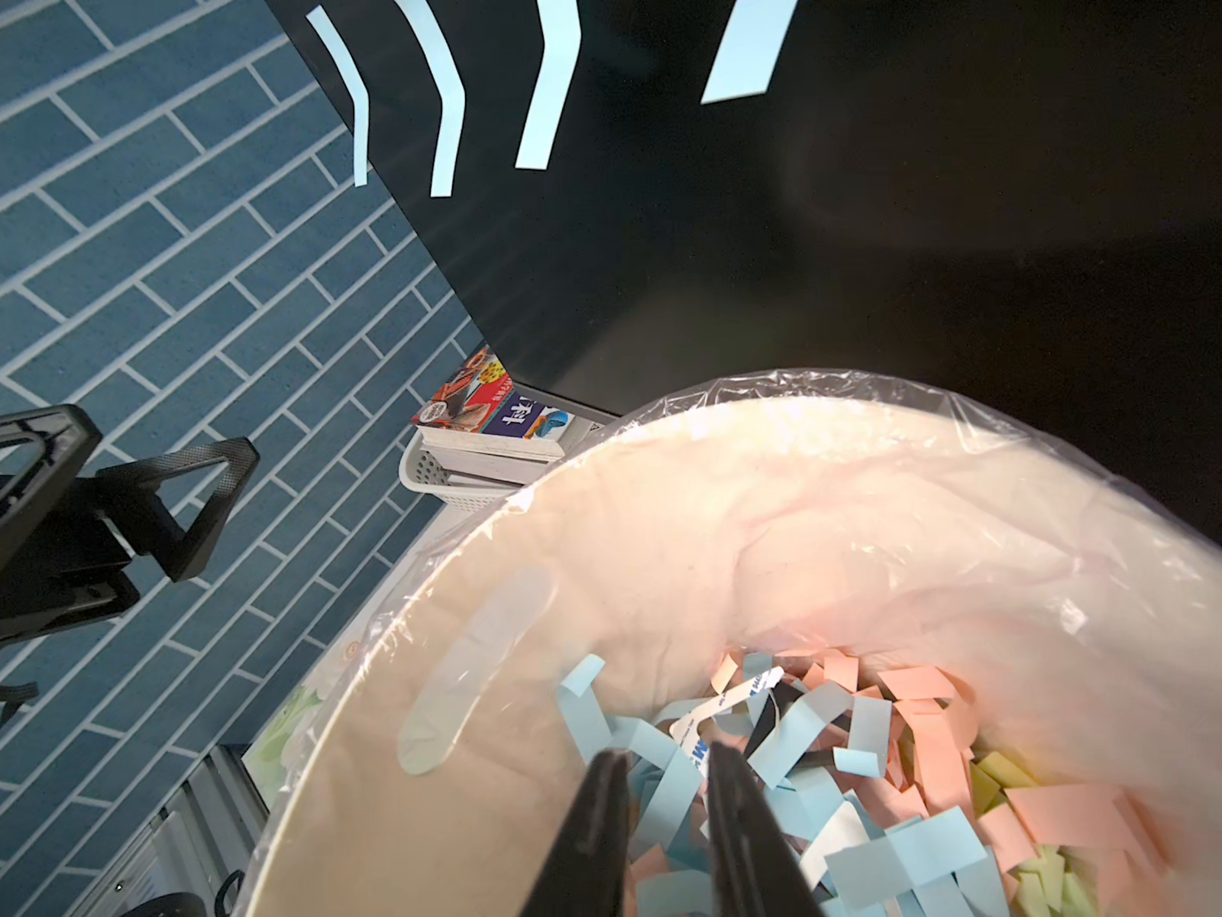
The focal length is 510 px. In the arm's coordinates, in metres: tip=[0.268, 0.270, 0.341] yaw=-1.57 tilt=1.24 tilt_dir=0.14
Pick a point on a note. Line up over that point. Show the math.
Note: pixel (862, 759)
Spot straight below the gripper: (654, 766)
Gap right in the image ≈ 0.034 m
Gap up in the image ≈ 0.048 m
Image right, in the arm's axes = (cos(yaw), sin(yaw)) = (cos(-1.57), sin(-1.57)) = (0.001, -1.000)
Image up, in the arm's axes = (-sin(yaw), cos(yaw)) = (1.000, 0.001)
Move = gap right × image right + gap up × image up = 0.034 × (0.001, -1.000) + 0.048 × (1.000, 0.001) = (0.048, -0.034) m
New position = tip + move = (0.268, 0.270) + (0.048, -0.034) = (0.316, 0.236) m
Distance to move = √(0.048² + (-0.034)²) = 0.059 m
Lined up before the move (within 0.02 m)? 0.059 ≥ 0.02, so no
